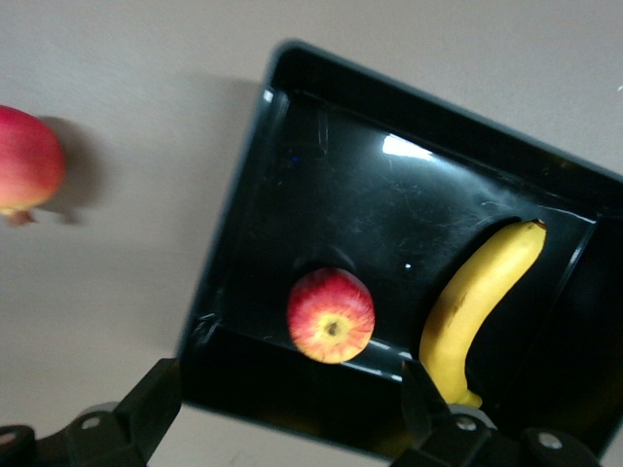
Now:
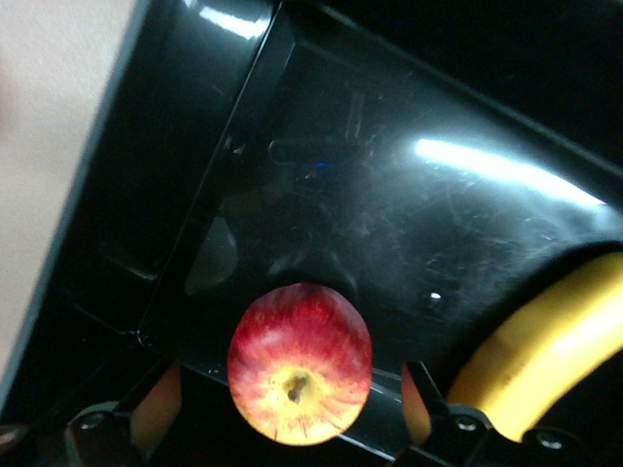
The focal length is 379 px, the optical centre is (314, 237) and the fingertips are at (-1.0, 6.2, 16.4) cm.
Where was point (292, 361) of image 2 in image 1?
[329, 311]
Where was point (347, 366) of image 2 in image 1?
[360, 309]
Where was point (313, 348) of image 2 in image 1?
[340, 302]
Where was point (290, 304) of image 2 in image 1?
[321, 279]
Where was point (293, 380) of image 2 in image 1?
[329, 324]
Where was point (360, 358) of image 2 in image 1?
[367, 304]
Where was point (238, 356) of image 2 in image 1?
[296, 313]
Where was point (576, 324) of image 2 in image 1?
[492, 271]
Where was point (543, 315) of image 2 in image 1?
[473, 268]
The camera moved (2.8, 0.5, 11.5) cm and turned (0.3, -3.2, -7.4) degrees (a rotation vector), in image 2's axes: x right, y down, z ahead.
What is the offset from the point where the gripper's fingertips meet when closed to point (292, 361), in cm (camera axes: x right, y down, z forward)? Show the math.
In image 1: (329, 311)
Lens distortion: small
Corrected for the turn = (329, 311) rotated by (-0.3, 3.2, 7.4) degrees = (340, 316)
Disparity in x = 340 - 292 = 48 px
Pixels from centre = 340 - 314 = 26 px
Depth = (focal length · move right - pixels from centre · move ahead) / disparity = (379 · 2.8 - 26 · 11.5) / 48 = (1061.2 - 299) / 48 = 762.2 / 48 = 15.9 cm
Right of the camera = (x - centre x) · depth / focal length = (292 - 314) · 15.9 / 379 = -0.9 cm
Down from the camera = (y - centre y) · depth / focal length = (361 - 237) · 15.9 / 379 = 5.2 cm
From the fingertips = (right, down, depth) - fingertips = (-0.9, 5.2, 15.9) - (-1.0, 6.2, 16.4) = (0.1, -1.0, -0.5) cm
Between the fingers? maybe
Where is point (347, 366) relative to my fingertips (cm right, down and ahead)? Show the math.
In image 1: (360, 309)
Lens distortion: small
Corrected for the turn = (360, 309) rotated by (-0.3, 3.2, 7.4) degrees = (372, 318)
Disparity in y = 318 - 366 = -48 px
Pixels from centre = 318 - 237 = 81 px
Depth = (focal length · move down - pixels from centre · move ahead) / disparity = (379 · 0.5 - 81 · 11.5) / (-48) = (189.5 - 931.5) / (-48) = -742 / (-48) = 15.5 cm
Right of the camera = (x - centre x) · depth / focal length = (347 - 314) · 15.5 / 379 = 1.3 cm
Down from the camera = (y - centre y) · depth / focal length = (366 - 237) · 15.5 / 379 = 5.3 cm
From the fingertips = (right, down, depth) - fingertips = (1.3, 5.3, 15.5) - (-1.0, 6.2, 16.4) = (2.3, -0.9, -0.9) cm
Between the fingers? maybe
